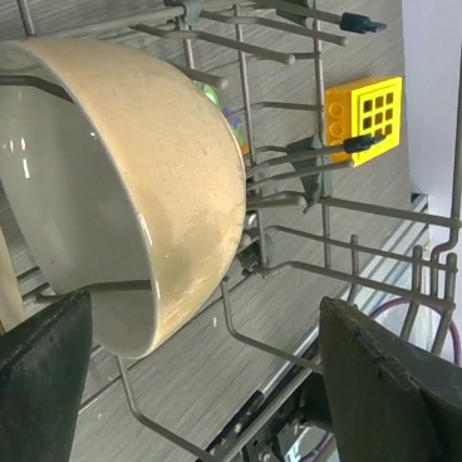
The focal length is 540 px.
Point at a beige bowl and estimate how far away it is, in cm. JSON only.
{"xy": [121, 167], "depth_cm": 14.8}
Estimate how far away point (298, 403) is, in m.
0.502
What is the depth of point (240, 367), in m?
0.441
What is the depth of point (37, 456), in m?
0.098
